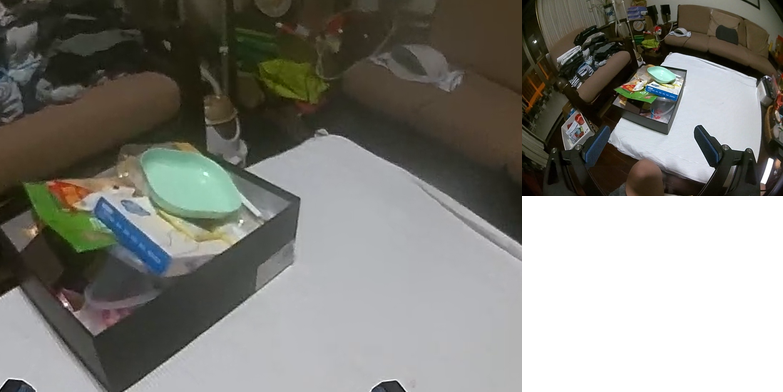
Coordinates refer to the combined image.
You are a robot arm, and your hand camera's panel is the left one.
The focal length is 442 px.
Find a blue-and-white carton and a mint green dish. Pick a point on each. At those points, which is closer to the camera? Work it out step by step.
Blue-and-white carton: pixel (133, 228), depth ≈ 45.4 cm
Mint green dish: pixel (186, 182), depth ≈ 55.5 cm
Depths: 45.4 < 55.5
Closer: blue-and-white carton
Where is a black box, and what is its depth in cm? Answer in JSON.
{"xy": [212, 294], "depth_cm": 52.5}
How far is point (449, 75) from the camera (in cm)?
120.6
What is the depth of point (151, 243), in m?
0.439
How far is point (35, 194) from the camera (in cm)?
57.4
